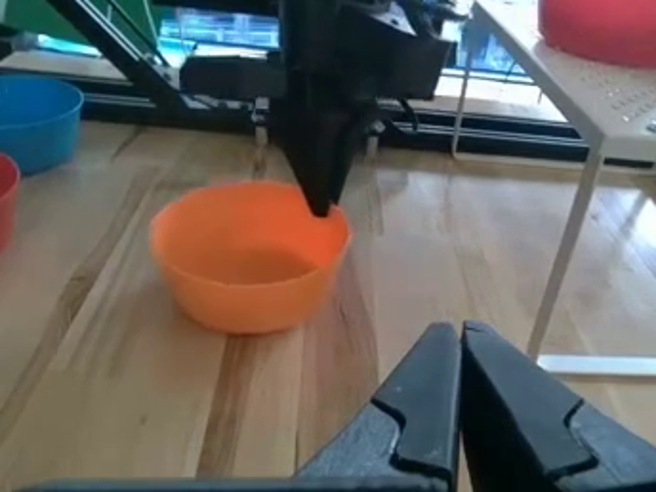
How far apart, point to point, are the spot at (502,130) and the spot at (304,304), in cm?
About 37.3cm
The spot at (502,130) vs the spot at (304,304): is the first one farther from the camera? (yes/no)
Yes
The spot at (344,452) and the spot at (439,266): which one is nearer to the camera?
The spot at (344,452)
